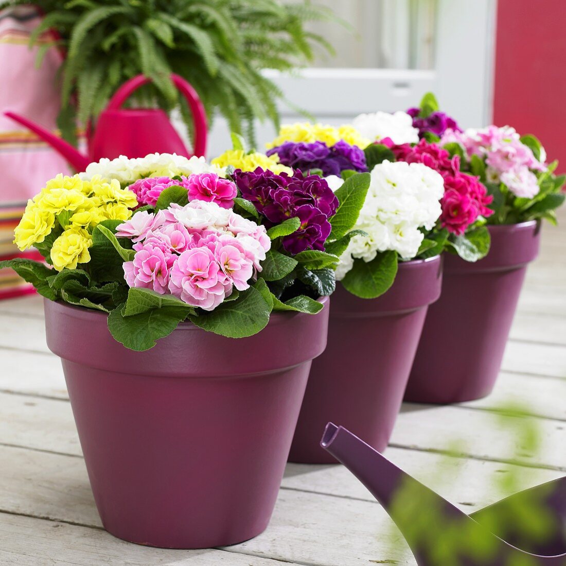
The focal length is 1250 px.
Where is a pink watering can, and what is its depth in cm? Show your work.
Pixel: (129, 129)
Opposite edges: (5, 115), (204, 118)
Apparent size = √((204 - 5)² + (118 - 115)²) = 199 px
True size ≈ 32.2 cm
Depth = focal length × true size / apparent size = 1250 × 32.2 / 199 = 202.3 cm
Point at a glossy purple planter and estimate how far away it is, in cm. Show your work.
Pixel: (185, 422)
Opposite edges: (76, 422), (294, 424)
Apparent size = √((294 - 76)² + (424 - 422)²) = 218 px
True size ≈ 19.7 cm
Depth = focal length × true size / apparent size = 1250 × 19.7 / 218 = 113.0 cm
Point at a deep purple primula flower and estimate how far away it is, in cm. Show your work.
Pixel: (292, 204)
Opposite edges: (236, 169), (329, 229)
Apparent size = √((329 - 236)² + (229 - 169)²) = 111 px
True size ≈ 10.1 cm
Depth = focal length × true size / apparent size = 1250 × 10.1 / 111 = 113.7 cm
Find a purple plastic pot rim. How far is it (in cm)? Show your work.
Pixel: (189, 326)
Opposite edges: (51, 301), (327, 307)
Apparent size = √((327 - 51)² + (307 - 301)²) = 276 px
True size ≈ 24.5 cm
Depth = focal length × true size / apparent size = 1250 × 24.5 / 276 = 111.0 cm
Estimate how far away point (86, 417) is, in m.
1.15
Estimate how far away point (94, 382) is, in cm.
112.5
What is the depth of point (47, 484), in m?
1.33
